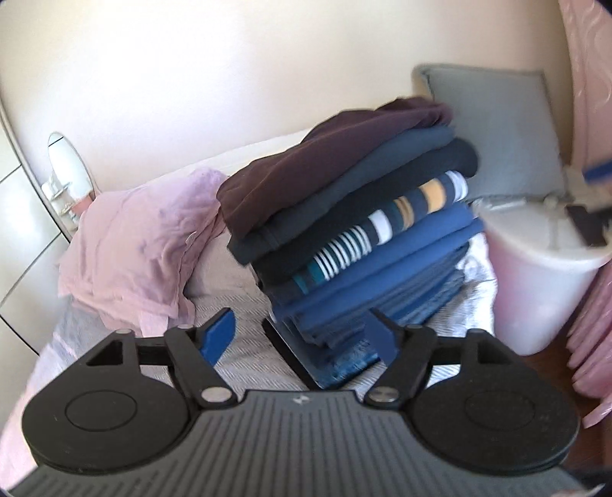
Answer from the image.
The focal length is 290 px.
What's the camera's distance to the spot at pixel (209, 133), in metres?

That's 0.975 metres.

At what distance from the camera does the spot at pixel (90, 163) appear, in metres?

Depth: 1.157 metres.

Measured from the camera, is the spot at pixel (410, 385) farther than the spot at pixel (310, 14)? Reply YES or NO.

NO

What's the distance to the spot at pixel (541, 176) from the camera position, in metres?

Depth: 0.560 metres.

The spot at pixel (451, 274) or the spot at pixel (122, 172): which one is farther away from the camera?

The spot at pixel (122, 172).

